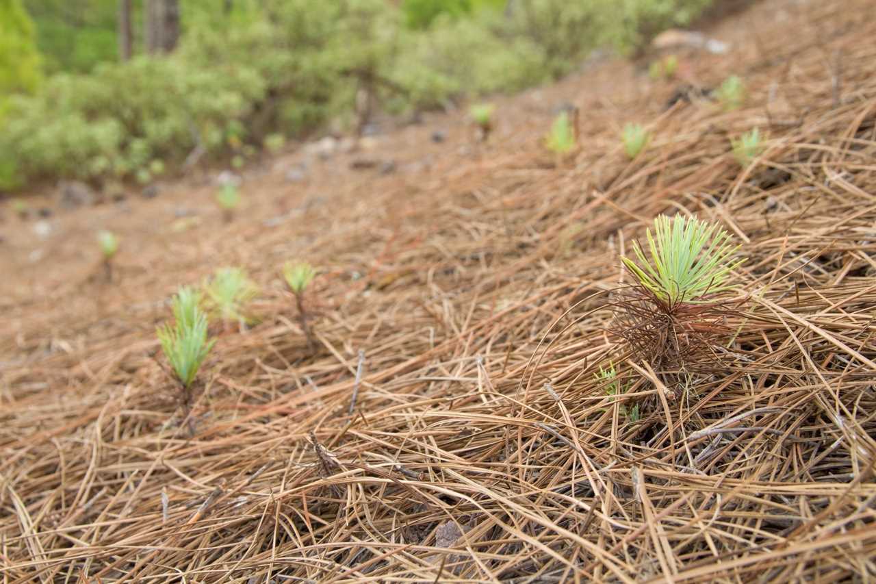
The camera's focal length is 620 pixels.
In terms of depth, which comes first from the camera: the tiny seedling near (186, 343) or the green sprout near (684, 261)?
The green sprout
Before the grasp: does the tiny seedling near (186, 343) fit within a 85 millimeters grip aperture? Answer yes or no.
Yes
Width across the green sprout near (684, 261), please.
62 millimeters
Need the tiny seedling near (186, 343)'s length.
109 millimeters
